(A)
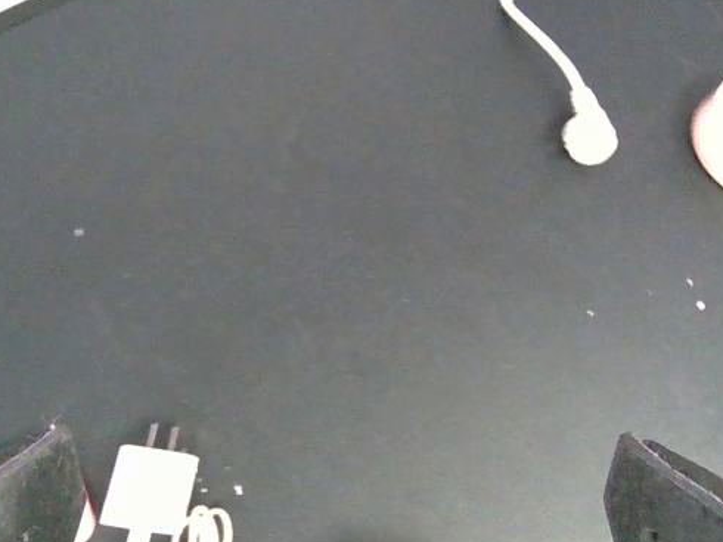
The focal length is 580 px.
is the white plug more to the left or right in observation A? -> Right
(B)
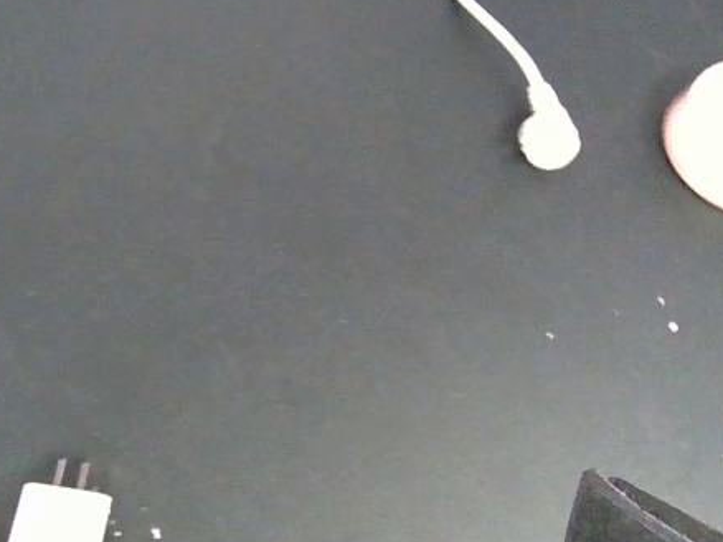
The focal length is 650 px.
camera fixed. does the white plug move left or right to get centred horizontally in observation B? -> Left
